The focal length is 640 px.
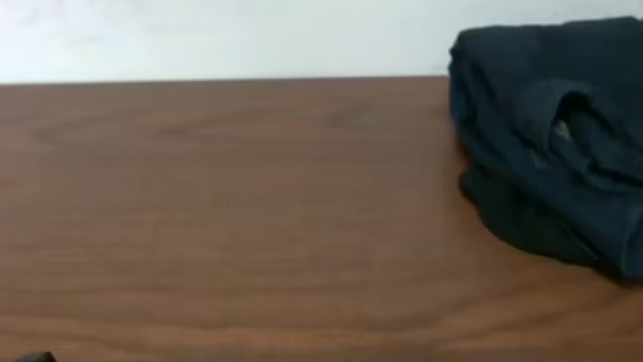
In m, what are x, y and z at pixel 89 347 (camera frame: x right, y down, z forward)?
(-0.118, 0.085, 0.339)

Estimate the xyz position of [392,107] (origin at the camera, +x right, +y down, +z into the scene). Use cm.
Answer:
(6.3, -6.5, 56.1)

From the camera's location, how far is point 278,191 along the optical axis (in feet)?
1.49

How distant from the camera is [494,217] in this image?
1.316 ft

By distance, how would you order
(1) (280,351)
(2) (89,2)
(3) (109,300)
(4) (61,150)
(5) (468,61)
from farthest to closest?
1. (2) (89,2)
2. (4) (61,150)
3. (5) (468,61)
4. (3) (109,300)
5. (1) (280,351)

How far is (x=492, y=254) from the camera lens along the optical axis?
1.261 ft

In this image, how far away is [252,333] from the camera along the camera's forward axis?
0.34m

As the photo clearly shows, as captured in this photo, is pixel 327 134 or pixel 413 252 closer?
pixel 413 252

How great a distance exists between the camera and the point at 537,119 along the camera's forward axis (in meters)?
0.37

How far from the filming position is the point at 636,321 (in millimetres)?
330

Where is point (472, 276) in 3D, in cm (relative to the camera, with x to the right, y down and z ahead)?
(8.9, 5.6, 36.8)

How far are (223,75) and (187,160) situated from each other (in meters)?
0.15

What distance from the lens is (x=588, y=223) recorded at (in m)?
0.34

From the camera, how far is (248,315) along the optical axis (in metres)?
0.35

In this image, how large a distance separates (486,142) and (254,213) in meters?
0.16

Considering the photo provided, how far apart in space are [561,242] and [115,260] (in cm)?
26.7

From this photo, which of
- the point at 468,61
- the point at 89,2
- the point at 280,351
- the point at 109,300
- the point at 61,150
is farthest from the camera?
the point at 89,2

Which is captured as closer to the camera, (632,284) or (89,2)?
(632,284)

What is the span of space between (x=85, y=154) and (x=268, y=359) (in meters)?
0.27

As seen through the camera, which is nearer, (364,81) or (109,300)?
(109,300)

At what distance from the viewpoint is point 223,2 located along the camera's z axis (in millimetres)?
581

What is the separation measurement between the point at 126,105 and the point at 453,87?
291mm

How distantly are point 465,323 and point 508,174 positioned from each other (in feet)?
0.34
